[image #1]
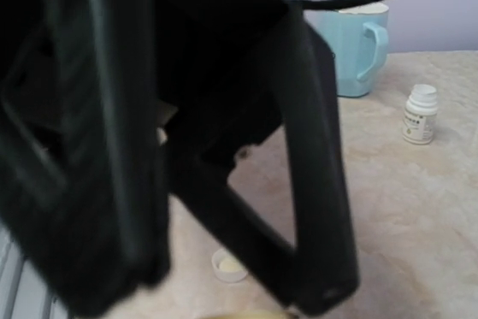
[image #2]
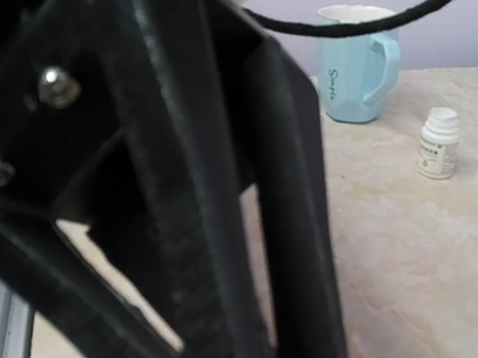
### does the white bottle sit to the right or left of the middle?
right

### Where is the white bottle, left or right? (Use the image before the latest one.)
right

